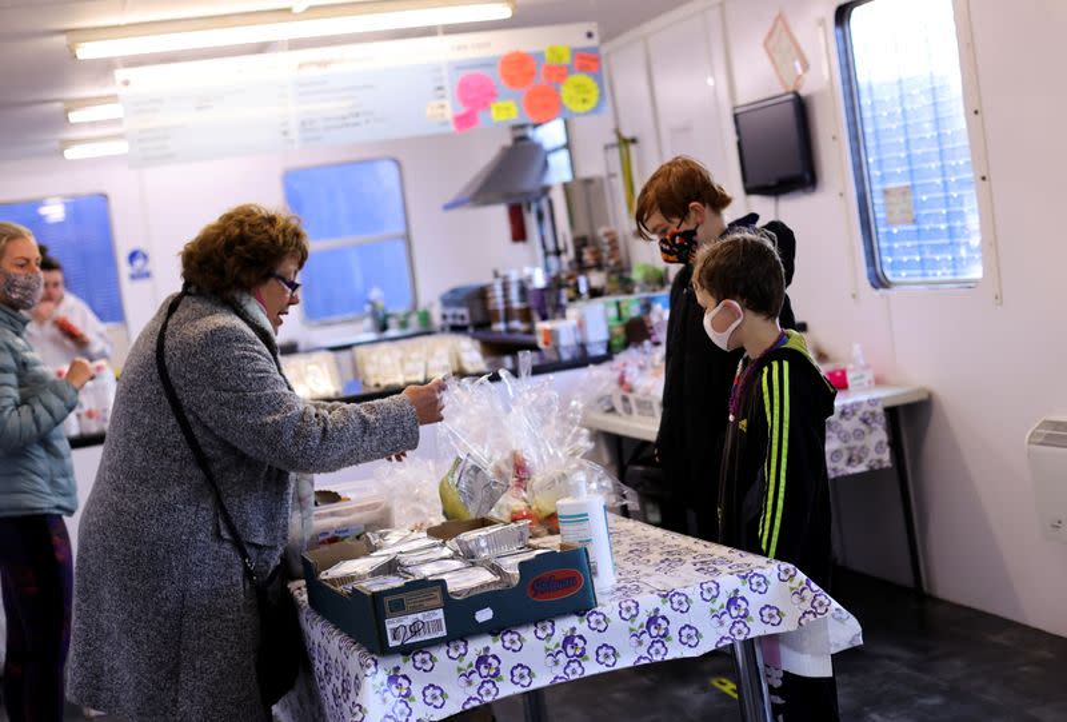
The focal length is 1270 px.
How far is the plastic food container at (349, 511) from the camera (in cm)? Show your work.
Edge pixels: (313, 523), (390, 503)
Actual size ≈ 19.8 cm
Apparent size = √((390 - 313)² + (523 - 503)²) = 80 px
Depth = focal length · actual size / apparent size = 1270 · 19.8 / 80 = 314.3 cm
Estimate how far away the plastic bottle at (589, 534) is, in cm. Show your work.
Edge pixels: (586, 495), (602, 595)
Actual size ≈ 18.6 cm
Apparent size = √((602 - 586)² + (595 - 495)²) = 101 px
Depth = focal length · actual size / apparent size = 1270 · 18.6 / 101 = 233.9 cm
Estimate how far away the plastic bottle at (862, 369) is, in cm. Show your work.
Edge pixels: (856, 342), (861, 390)
Actual size ≈ 18.7 cm
Apparent size = √((861 - 856)² + (390 - 342)²) = 48 px
Depth = focal length · actual size / apparent size = 1270 · 18.7 / 48 = 494.8 cm
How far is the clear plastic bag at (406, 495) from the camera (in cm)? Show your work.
Edge pixels: (404, 458), (427, 528)
Actual size ≈ 19.5 cm
Apparent size = √((427 - 404)² + (528 - 458)²) = 74 px
Depth = focal length · actual size / apparent size = 1270 · 19.5 / 74 = 334.7 cm
